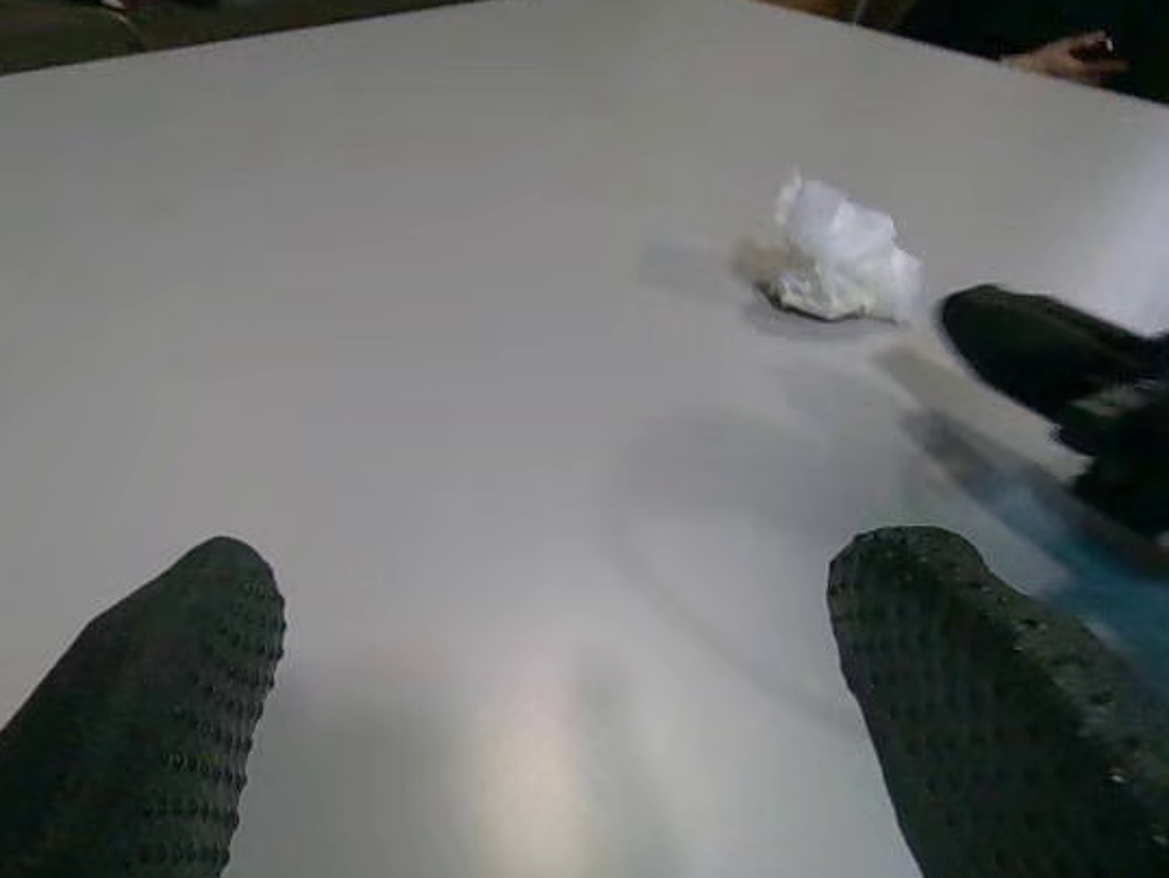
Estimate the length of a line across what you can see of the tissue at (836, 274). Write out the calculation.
Physical span ≈ 4.5 cm
Edges: (822, 319), (859, 208)
Span in pixels = √((859 − 822)² + (319 − 208)²) = 117 px
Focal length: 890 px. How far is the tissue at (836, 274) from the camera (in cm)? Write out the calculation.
Depth = focal length × physical span ÷ span in pixels = 890 × 4.5 ÷ 117 = 34.2 cm
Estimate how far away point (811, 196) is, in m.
0.34
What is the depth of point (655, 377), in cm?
31.5
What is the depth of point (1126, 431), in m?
0.24
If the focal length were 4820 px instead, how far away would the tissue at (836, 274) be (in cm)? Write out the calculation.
Depth = focal length × physical span ÷ span in pixels = 4820 × 4.5 ÷ 117 = 185.4 cm
